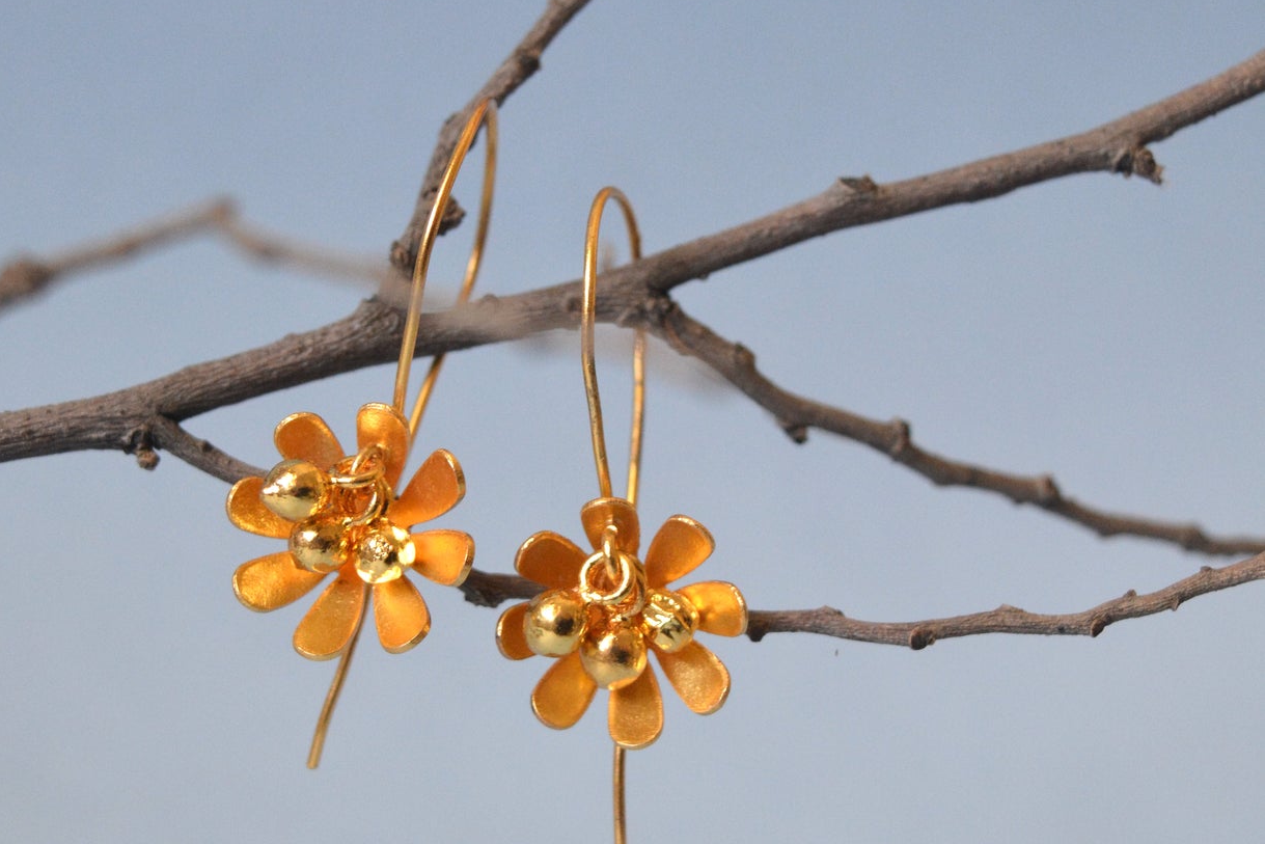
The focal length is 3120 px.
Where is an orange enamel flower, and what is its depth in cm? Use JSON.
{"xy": [350, 531], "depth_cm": 19.3}
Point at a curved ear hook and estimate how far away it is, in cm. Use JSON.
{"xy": [598, 428], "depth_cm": 19.4}
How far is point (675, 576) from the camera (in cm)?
19.4
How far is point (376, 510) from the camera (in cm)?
19.3
